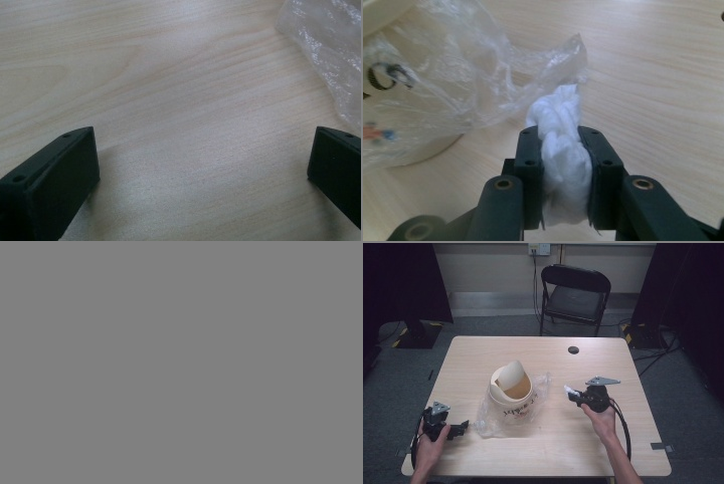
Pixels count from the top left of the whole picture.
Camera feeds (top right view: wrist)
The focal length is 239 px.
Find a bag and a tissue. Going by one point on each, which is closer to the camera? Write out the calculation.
Bag: at (442, 82), depth ≈ 17.0 cm
Tissue: at (563, 159), depth ≈ 8.1 cm
Comparison: 8.1 < 17.0
Closer: tissue
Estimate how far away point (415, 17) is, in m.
0.157
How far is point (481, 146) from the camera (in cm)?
22.3
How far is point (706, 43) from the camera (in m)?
0.248
